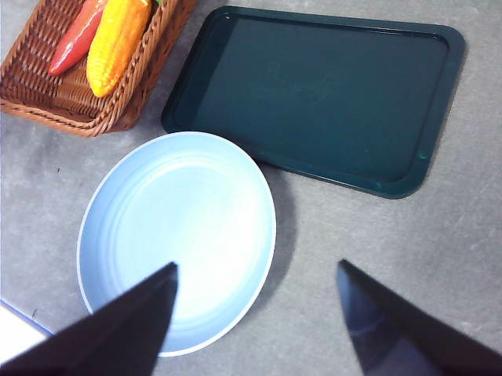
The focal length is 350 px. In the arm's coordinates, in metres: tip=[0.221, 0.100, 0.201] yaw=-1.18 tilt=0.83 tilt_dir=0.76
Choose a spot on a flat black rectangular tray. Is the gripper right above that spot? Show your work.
Flat black rectangular tray: at (314, 99)
Where the gripper would land: (338, 307)
Gap right in the picture ~ -0.006 m
Gap up in the picture ~ 0.185 m
Picture right, in the arm's axes = (cos(yaw), sin(yaw)) = (cos(-1.18), sin(-1.18)) = (0.381, -0.925)
Picture up, in the arm's axes = (-sin(yaw), cos(yaw)) = (0.925, 0.381)
Move = gap right * picture right + gap up * picture up = -0.006 * (0.381, -0.925) + 0.185 * (0.925, 0.381) = (0.169, 0.076) m
New position = tip + move = (0.221, 0.100) + (0.169, 0.076) = (0.390, 0.176) m
Length of the move = sqrt(0.169**2 + 0.076**2) = 0.185 m
Lined up (within 0.02 m)? 0.185 >= 0.02, so no
